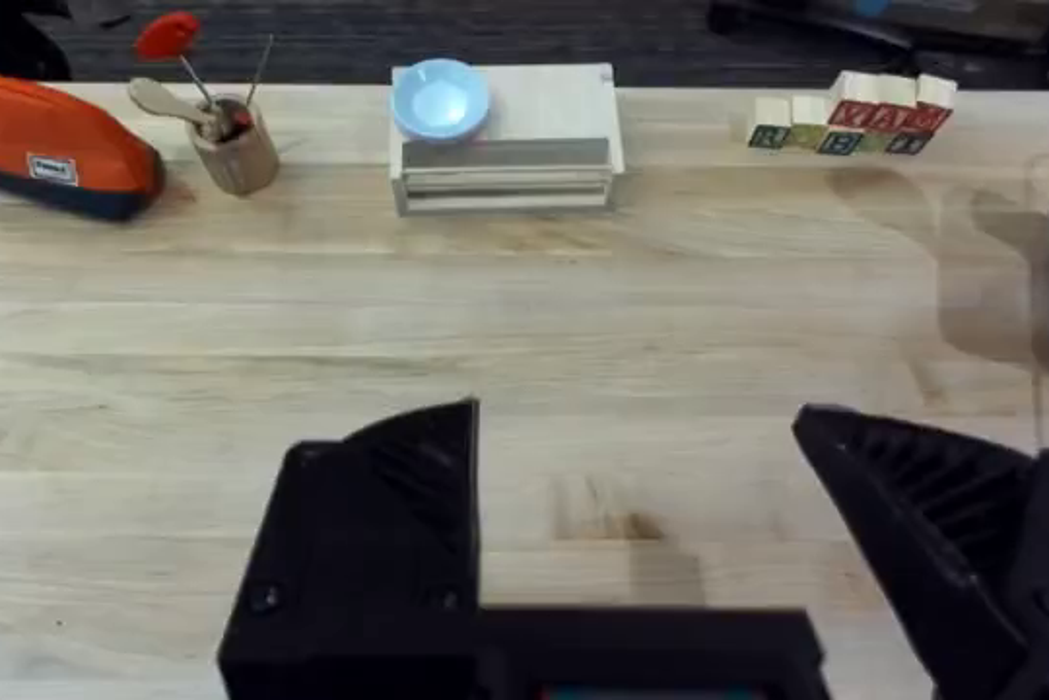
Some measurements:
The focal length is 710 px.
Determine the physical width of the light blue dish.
approx. 79 mm
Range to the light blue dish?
approx. 570 mm
